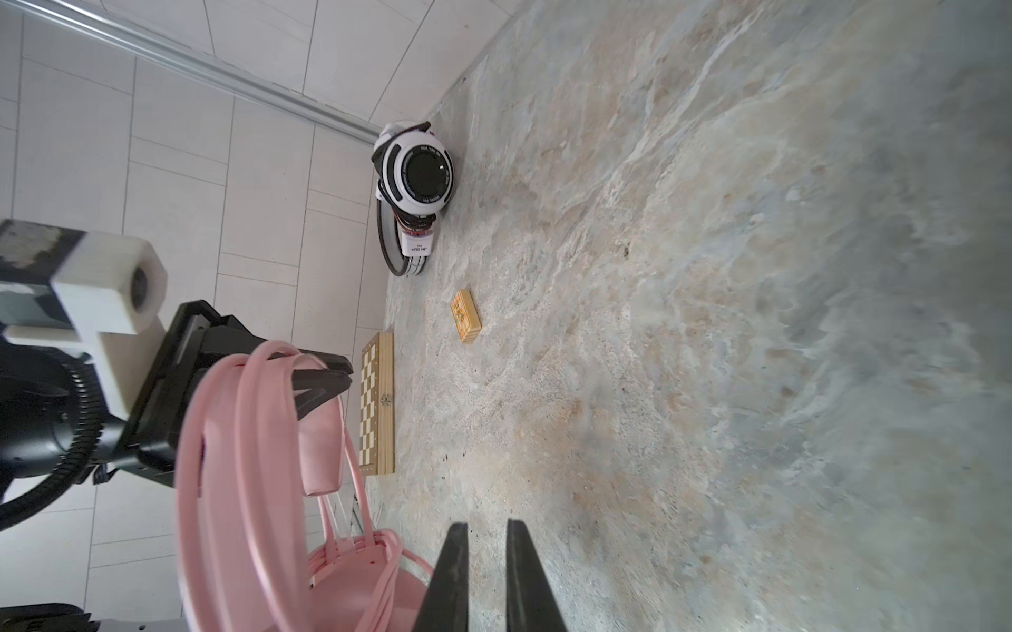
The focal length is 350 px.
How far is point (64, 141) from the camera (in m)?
0.554
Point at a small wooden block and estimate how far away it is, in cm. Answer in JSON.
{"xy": [465, 314], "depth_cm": 41.6}
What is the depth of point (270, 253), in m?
0.699
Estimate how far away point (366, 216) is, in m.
0.781
